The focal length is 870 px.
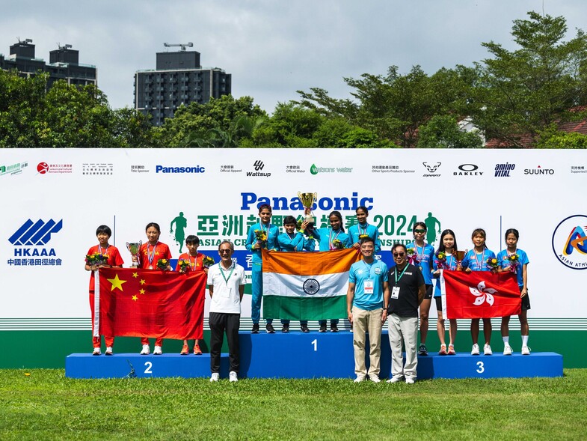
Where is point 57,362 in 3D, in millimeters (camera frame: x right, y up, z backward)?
(-3399, -2033, -12533)

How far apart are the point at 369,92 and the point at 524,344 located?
32.0 metres

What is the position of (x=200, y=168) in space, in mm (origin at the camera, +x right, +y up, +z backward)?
(-1359, 761, -12665)

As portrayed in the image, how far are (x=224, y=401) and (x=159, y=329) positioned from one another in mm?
2260

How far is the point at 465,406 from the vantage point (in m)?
8.98

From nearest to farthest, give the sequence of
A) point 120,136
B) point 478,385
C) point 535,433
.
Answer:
point 535,433, point 478,385, point 120,136

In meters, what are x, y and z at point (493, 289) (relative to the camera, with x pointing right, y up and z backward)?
(2.61, -0.90, -11.34)

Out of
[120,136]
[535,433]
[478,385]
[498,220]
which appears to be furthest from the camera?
[120,136]

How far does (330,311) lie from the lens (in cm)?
1152

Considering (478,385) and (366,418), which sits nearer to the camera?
(366,418)

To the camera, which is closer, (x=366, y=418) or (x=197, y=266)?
(x=366, y=418)

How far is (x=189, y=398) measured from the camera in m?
9.39

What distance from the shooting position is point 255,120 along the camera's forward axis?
4334 cm

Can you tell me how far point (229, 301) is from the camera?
1060 cm

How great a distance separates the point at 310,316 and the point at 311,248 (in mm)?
916

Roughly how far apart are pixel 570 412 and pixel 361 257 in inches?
144

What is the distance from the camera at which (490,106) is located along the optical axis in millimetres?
36278

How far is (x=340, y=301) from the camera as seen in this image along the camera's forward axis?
1152 cm

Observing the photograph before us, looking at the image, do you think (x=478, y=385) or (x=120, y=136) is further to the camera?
(x=120, y=136)

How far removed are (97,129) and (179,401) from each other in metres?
24.1

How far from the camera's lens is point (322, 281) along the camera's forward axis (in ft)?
37.8

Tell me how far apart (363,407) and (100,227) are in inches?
175

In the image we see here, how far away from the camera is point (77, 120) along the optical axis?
32.0 m
